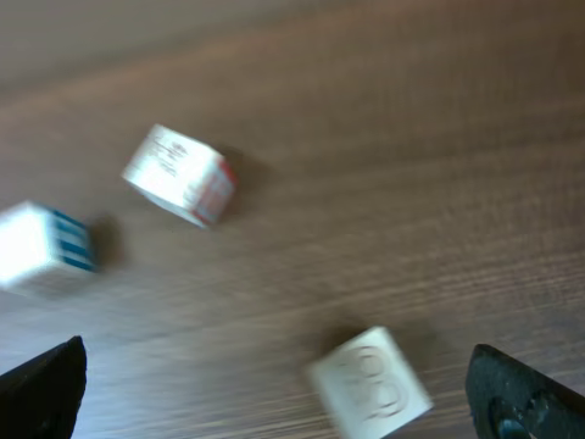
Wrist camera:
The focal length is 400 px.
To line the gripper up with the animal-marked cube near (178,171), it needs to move 1.7 in left.
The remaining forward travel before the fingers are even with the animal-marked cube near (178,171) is 3.7 in.
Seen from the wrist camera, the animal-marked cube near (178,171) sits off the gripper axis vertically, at 0.7 in up.
